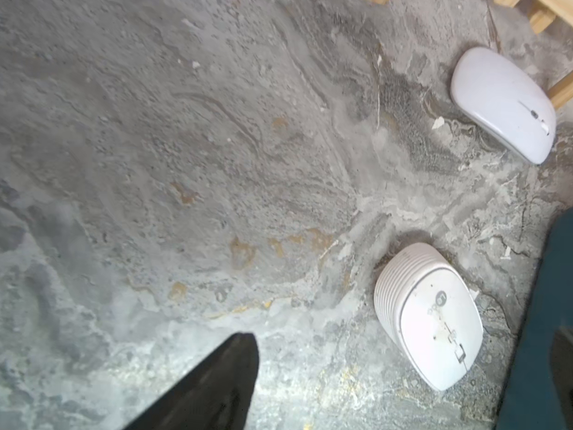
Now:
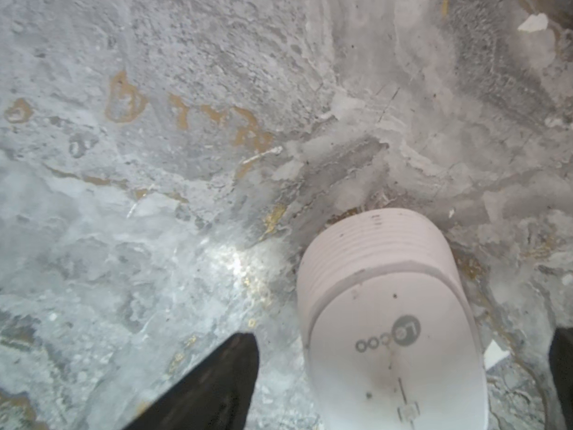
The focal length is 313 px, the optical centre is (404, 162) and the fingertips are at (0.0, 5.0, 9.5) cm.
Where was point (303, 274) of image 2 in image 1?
[381, 299]
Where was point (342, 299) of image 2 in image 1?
[410, 299]
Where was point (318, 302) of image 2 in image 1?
[399, 307]
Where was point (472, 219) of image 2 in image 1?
[441, 233]
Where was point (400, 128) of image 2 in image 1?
[393, 202]
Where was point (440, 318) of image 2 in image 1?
[452, 285]
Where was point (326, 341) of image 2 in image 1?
[410, 320]
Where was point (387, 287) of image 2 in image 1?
[427, 283]
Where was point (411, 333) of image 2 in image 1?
[443, 298]
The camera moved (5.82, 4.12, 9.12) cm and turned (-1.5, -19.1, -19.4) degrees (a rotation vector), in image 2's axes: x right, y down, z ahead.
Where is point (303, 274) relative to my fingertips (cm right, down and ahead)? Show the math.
In image 1: (381, 299)
Lens distortion: small
Corrected for the turn = (381, 299) rotated by (1.5, 19.1, 19.4) degrees = (441, 293)
Parallax in x = 441 - 303 = 138 px
Pixels from centre = 441 - 404 = 37 px
Depth = (focal length · move right - pixels from centre · move ahead) / parallax = (313 · 5.82 - 37 · 9.12) / 138 = (1821.66 - 337.44) / 138 = 1484.22 / 138 = 10.8 cm
Right of the camera ≈ -3.5 cm
Down from the camera ≈ 3.6 cm
From the fingertips = (right, down, depth) - fingertips = (-3.5, 3.6, 10.8) - (0.0, 5.0, 9.5) = (-3.5, -1.4, 1.3) cm
Would closing now pinch that exact spot? no
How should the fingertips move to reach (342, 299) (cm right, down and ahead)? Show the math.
In image 1: (410, 299)
Lens distortion: small
Corrected for the turn = (410, 299) rotated by (1.5, 19.1, 19.4) degrees = (469, 306)
Parallax in x = 469 - 342 = 127 px
Pixels from centre = 469 - 404 = 65 px
Depth = (focal length · move right - pixels from centre · move ahead) / parallax = (313 · 5.82 - 65 · 9.12) / 127 = (1821.66 - 592.8) / 127 = 1228.86 / 127 = 9.7 cm
Right of the camera ≈ -1.9 cm
Down from the camera ≈ 4.0 cm
From the fingertips = (right, down, depth) - fingertips = (-1.9, 4.0, 9.7) - (0.0, 5.0, 9.5) = (-1.9, -1.0, 0.2) cm
Would closing now pinch that exact spot? maybe
